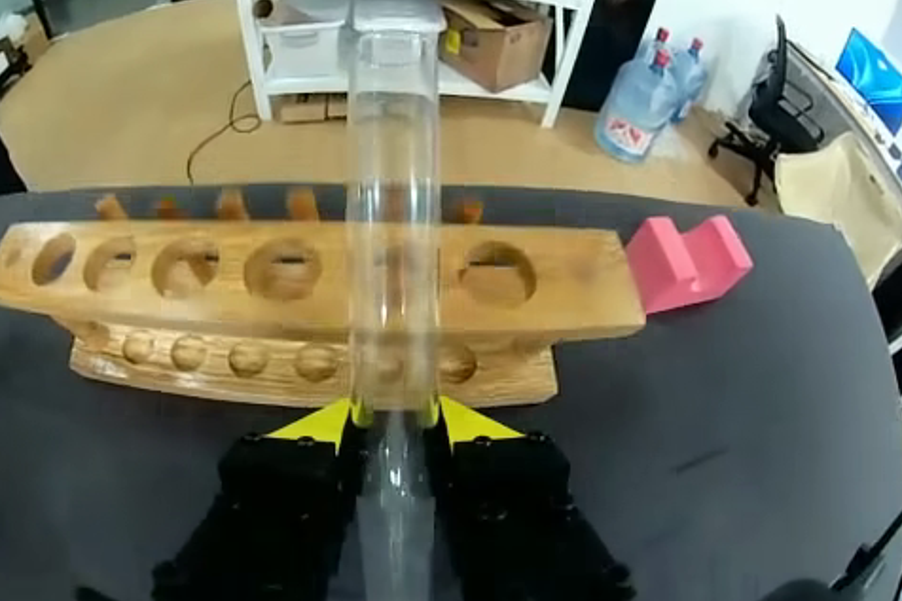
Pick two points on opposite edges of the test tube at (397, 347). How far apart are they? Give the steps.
Physical size: about 2.0 cm
Edge pixels: (351, 347), (436, 347)
Size in pixels = 436 - 351 = 85 px
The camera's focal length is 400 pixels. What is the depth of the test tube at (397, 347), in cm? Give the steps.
Depth = focal length * physical size / size in pixels = 400 * 2.0 / 85 = 9.4 cm
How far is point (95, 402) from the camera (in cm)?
14.9
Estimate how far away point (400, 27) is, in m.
1.155
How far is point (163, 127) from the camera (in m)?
1.436
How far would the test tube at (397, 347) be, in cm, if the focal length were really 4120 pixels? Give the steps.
Depth = focal length * physical size / size in pixels = 4120 * 2.0 / 85 = 96.9 cm
